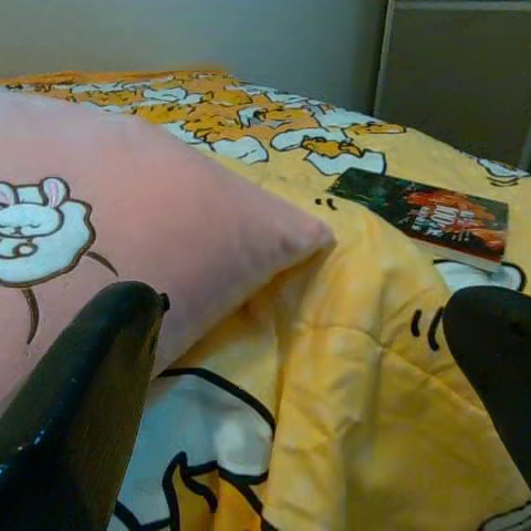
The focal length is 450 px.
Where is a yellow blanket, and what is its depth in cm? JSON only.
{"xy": [322, 412], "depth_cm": 28.5}
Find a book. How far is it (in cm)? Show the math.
Position in the image: (462, 227)
Edges: (328, 192), (505, 239)
Apparent size = sqrt((505 - 328)^2 + (239 - 192)^2) = 183 px
Real size ≈ 19.8 cm
Depth = focal length * real size / apparent size = 450 * 19.8 / 183 = 48.7 cm
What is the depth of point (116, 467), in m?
0.075
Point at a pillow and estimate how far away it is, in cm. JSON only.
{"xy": [54, 199], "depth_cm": 24.5}
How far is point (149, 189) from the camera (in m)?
0.265
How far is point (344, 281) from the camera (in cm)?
32.4
